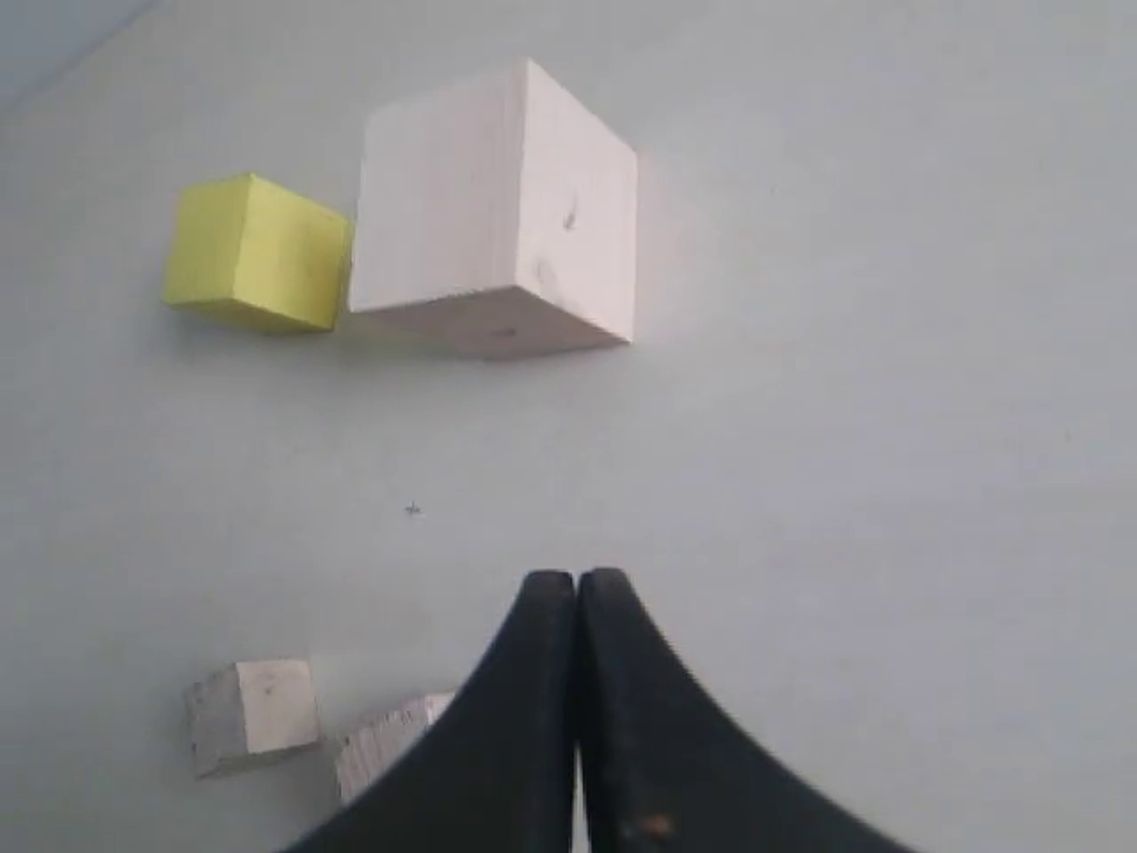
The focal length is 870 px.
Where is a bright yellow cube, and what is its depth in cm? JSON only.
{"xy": [258, 256], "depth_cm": 42.1}
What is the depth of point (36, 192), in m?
0.689
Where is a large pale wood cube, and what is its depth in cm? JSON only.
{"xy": [494, 247], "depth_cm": 29.6}
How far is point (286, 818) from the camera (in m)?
0.410
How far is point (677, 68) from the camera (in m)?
0.366
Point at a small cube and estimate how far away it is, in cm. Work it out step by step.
Position in the image: (254, 709)
Edge pixels: (243, 661), (260, 765)
Span in pixels = sqrt((260 - 243)^2 + (765 - 661)^2) = 105 px
Physical span: about 4.8 cm
Depth = focal length * physical span / span in pixels = 870 * 4.8 / 105 = 39.8 cm
